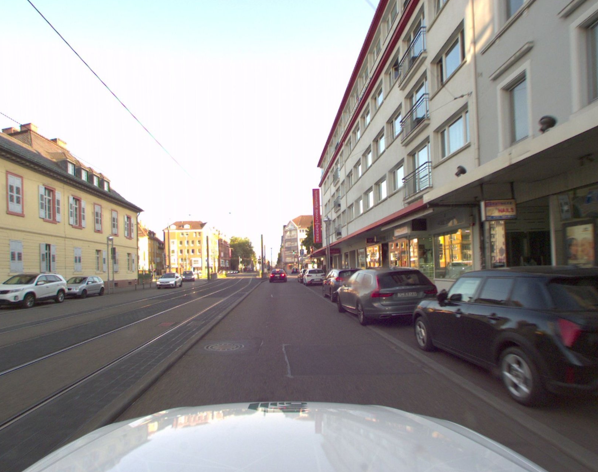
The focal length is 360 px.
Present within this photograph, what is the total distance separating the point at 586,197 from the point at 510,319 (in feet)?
18.4

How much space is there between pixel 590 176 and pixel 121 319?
1250 cm

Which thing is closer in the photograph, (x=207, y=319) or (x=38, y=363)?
(x=38, y=363)

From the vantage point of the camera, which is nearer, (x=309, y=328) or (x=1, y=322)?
(x=309, y=328)

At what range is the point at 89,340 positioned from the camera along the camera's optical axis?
7.49 m

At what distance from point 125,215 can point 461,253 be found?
116 ft

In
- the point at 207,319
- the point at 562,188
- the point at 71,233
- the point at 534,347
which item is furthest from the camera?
the point at 71,233

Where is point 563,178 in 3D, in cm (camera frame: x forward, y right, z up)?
(873, 591, 123)

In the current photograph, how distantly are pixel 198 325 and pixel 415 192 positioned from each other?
12.7 meters

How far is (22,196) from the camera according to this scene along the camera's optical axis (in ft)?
73.6

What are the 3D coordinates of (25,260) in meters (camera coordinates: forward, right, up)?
(22.23, -17.99, -1.58)

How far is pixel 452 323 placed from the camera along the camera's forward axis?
17.7 ft

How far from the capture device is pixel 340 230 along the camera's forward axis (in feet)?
128

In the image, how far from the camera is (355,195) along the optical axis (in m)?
30.2

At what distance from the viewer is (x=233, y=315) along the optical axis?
464 inches

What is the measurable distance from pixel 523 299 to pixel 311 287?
943 inches

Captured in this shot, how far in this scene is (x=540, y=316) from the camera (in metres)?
3.77

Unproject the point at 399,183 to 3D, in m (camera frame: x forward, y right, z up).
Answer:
(20.85, 5.49, 2.81)

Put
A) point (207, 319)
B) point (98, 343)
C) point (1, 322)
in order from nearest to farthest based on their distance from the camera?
point (98, 343) → point (207, 319) → point (1, 322)

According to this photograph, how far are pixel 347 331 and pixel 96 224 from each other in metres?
30.6

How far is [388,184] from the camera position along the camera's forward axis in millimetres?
21537

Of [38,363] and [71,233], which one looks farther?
[71,233]

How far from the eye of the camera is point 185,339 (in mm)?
7314
